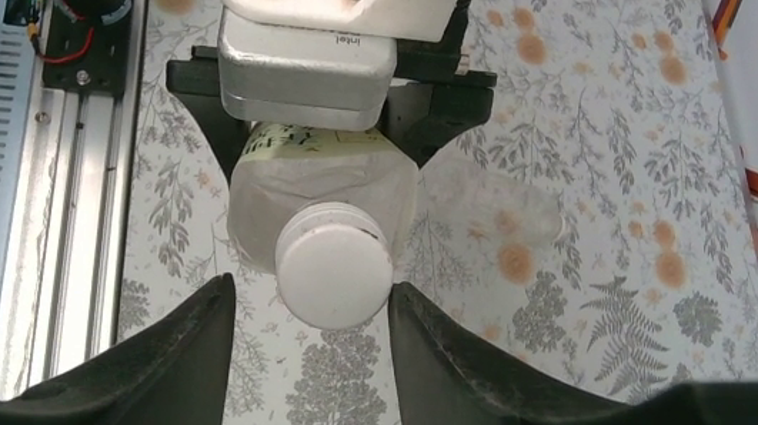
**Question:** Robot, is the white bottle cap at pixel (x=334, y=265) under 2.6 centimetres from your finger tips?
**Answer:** Yes.

